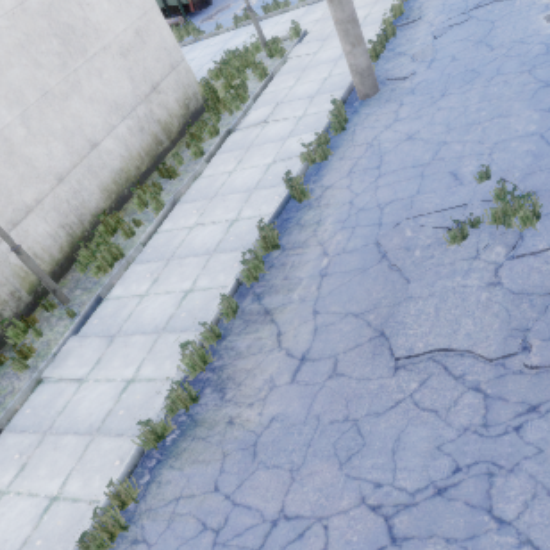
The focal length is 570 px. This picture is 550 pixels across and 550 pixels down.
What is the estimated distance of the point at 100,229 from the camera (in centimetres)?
1330

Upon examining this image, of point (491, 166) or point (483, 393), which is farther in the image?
point (491, 166)

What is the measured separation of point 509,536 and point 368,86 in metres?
10.9

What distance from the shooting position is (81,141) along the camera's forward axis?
45.4ft

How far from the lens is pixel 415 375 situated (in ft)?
21.1

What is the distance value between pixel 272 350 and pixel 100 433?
2.67 metres

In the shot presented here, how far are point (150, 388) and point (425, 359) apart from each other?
4116mm

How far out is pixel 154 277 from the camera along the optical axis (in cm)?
1114

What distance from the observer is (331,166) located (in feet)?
38.1

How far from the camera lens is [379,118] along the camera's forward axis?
12.4m

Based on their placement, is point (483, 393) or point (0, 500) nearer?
point (483, 393)

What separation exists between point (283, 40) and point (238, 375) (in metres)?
14.7

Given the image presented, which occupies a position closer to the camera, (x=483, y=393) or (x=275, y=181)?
(x=483, y=393)

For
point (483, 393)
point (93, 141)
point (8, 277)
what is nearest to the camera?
point (483, 393)

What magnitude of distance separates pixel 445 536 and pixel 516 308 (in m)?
3.04

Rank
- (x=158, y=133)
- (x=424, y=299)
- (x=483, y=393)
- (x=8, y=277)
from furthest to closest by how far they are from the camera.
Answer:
(x=158, y=133) > (x=8, y=277) > (x=424, y=299) > (x=483, y=393)

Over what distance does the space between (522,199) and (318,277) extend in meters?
3.12

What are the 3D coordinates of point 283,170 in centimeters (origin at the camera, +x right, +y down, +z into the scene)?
(26, -201, 1242)

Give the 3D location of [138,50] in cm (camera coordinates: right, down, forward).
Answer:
(-308, -514, 1572)

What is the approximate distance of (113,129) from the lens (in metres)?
14.7

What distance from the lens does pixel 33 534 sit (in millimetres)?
7169

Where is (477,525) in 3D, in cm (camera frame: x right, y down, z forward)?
(183, 226, 465)

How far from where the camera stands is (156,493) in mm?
6786
